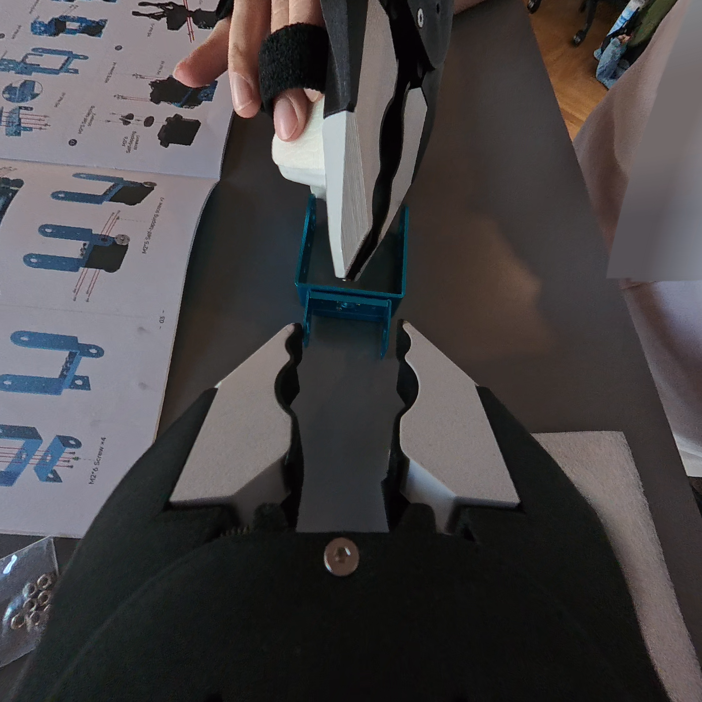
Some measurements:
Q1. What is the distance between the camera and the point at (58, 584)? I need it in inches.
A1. About 5 inches

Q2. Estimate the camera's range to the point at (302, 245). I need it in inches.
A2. About 6 inches

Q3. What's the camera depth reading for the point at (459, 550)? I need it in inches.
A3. About 2 inches

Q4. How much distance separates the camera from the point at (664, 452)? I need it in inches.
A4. About 6 inches

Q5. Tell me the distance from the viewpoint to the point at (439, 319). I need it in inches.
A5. About 7 inches

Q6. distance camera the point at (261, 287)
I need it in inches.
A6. About 7 inches

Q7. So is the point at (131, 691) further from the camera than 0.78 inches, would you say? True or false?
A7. True

